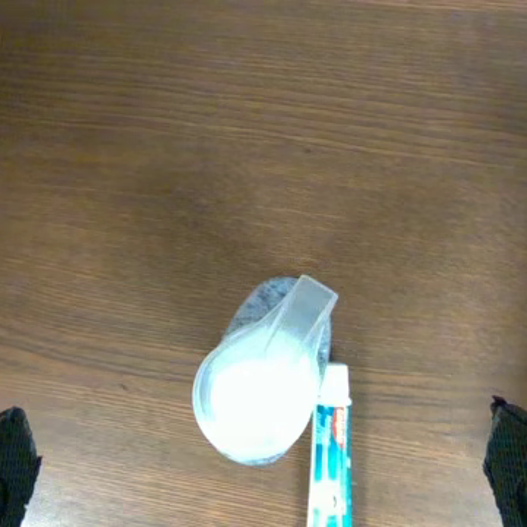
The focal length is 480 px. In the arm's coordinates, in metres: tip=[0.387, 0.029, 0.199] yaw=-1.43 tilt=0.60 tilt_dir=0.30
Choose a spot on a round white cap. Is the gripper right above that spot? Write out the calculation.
Round white cap: pixel (333, 395)
Where the gripper would land: (277, 401)
Error right in the picture ≈ 0.021 m
Error up in the picture ≈ -0.018 m
Picture right, in the arm's axes = (cos(yaw), sin(yaw)) = (cos(-1.43), sin(-1.43)) = (0.140, -0.990)
Picture up, in the arm's axes = (-sin(yaw), cos(yaw)) = (0.990, 0.140)
Move = error right × picture right + error up × picture up = 0.021 × (0.140, -0.990) + (-0.018) × (0.990, 0.140) = (-0.015, -0.023) m
Target = tip + move = (0.387, 0.029) + (-0.015, -0.023) = (0.372, 0.006) m
Distance to move = √((-0.015)² + (-0.023)²) = 0.027 m
Lined up (within 0.02 m)? 0.027 ≥ 0.02, so no
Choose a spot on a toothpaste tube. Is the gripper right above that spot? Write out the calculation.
Toothpaste tube: pixel (330, 466)
Where the gripper would land: (277, 401)
Error right in the picture ≈ 0.019 m
Error up in the picture ≈ -0.058 m
Picture right, in the arm's axes = (cos(yaw), sin(yaw)) = (cos(-1.43), sin(-1.43)) = (0.140, -0.990)
Picture up, in the arm's axes = (-sin(yaw), cos(yaw)) = (0.990, 0.140)
Move = error right × picture right + error up × picture up = 0.019 × (0.140, -0.990) + (-0.058) × (0.990, 0.140) = (-0.055, -0.027) m
Target = tip + move = (0.387, 0.029) + (-0.055, -0.027) = (0.332, 0.002) m
Distance to move = √((-0.055)² + (-0.027)²) = 0.061 m
Lined up (within 0.02 m)? 0.061 ≥ 0.02, so no
